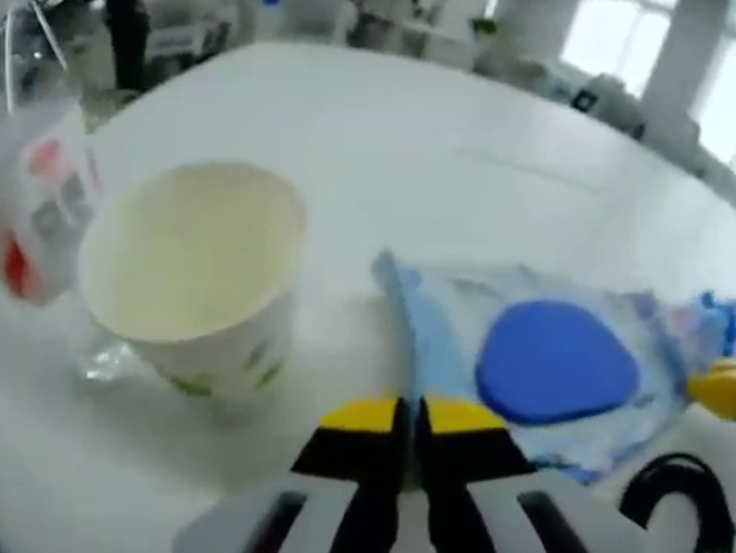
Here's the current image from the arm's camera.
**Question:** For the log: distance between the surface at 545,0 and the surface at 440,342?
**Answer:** In the real scene, the surface at 545,0 and the surface at 440,342 are separated by 544.9 centimeters, point to point.

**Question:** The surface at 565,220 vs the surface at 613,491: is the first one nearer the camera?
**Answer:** No.

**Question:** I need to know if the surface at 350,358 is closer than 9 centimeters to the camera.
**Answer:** No.

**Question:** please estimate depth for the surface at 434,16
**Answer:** The camera is separated from the surface at 434,16 by 376.3 centimeters.

